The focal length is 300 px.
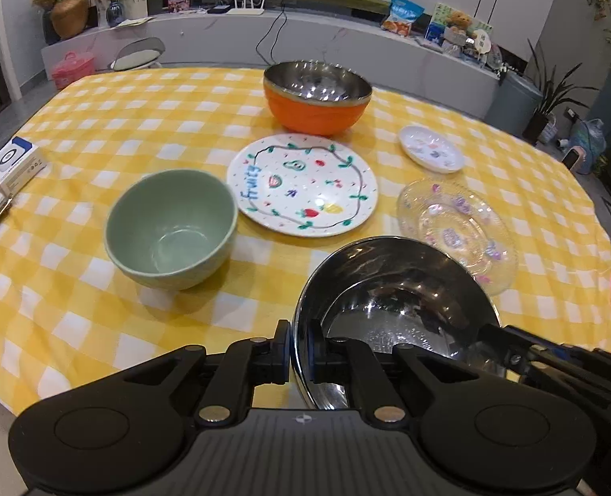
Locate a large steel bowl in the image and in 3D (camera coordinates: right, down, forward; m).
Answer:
[401,301], at (0.061, 0.033, 0.179)

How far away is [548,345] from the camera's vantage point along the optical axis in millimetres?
105

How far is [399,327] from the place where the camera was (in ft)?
0.57

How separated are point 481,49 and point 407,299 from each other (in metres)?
1.86

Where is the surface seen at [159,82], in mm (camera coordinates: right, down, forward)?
(-250, -287, 411)

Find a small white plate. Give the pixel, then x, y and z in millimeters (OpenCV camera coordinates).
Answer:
(431,149), at (172, -136, 368)

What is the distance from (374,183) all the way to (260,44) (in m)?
1.48

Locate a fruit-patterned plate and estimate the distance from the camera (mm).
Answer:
(301, 185), 282 mm

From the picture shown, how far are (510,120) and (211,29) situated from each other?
1692mm

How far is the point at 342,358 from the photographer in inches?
3.80

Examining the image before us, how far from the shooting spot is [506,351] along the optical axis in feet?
0.41

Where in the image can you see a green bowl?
(169, 228)

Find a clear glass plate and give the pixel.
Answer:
[457,225]

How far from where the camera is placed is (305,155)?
12.24 inches

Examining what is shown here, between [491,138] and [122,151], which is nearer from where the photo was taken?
[122,151]

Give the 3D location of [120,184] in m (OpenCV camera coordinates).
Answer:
(-0.193, -0.068, 0.264)

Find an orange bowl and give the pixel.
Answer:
[317, 97]

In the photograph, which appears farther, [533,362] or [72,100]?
[72,100]

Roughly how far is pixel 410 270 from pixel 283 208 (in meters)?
0.13

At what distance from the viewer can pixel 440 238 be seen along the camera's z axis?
10.76 inches

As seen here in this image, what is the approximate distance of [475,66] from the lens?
48.96 inches

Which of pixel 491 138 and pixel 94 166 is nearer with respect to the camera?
pixel 94 166

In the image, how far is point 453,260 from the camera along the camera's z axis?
17.1 cm
